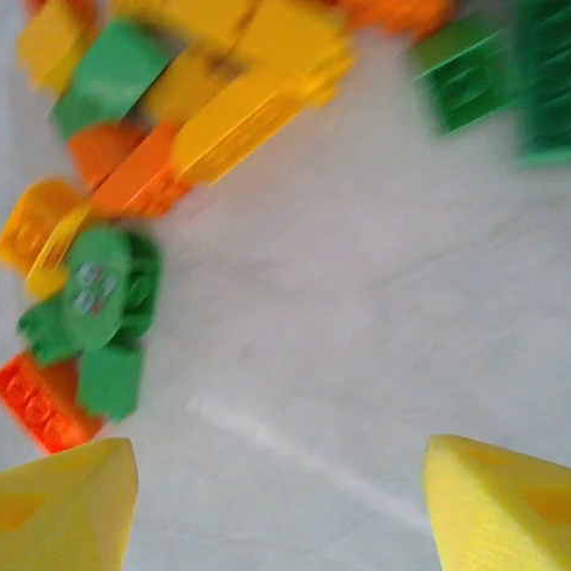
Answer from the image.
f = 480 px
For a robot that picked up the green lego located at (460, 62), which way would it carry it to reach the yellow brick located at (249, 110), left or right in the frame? left
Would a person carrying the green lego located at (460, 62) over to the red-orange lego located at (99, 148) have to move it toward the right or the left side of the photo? left
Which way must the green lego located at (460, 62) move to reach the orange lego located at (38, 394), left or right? left
